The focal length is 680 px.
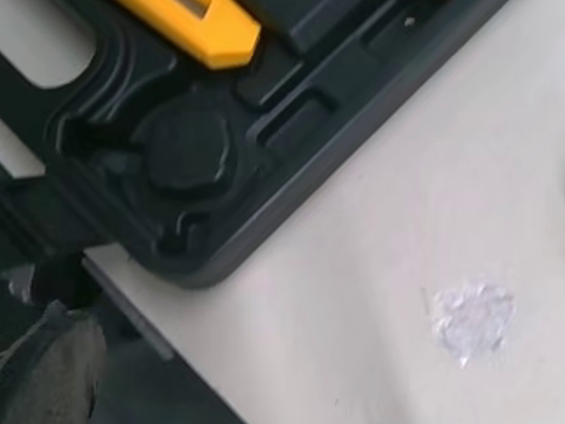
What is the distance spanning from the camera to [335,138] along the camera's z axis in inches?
7.41

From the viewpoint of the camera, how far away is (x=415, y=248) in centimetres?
19.3

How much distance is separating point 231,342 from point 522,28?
0.425 ft

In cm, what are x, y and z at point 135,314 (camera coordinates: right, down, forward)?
(-4.3, 3.1, 20.1)

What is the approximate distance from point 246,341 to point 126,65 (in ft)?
0.296

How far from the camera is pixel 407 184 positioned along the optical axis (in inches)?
7.86

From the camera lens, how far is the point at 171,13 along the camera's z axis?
207mm

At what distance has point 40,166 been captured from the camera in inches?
8.00

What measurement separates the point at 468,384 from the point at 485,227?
45mm

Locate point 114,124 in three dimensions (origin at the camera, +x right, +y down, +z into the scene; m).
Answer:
(-0.051, -0.026, 0.208)

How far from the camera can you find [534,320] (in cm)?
18.0

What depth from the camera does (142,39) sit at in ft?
0.700

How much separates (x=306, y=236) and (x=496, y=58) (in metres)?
0.080

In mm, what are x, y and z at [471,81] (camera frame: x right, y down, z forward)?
(57, -39, 207)

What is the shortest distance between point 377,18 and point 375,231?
65mm

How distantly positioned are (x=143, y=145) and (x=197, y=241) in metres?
0.037

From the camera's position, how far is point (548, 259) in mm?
185

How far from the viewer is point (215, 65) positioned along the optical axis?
20.5 cm
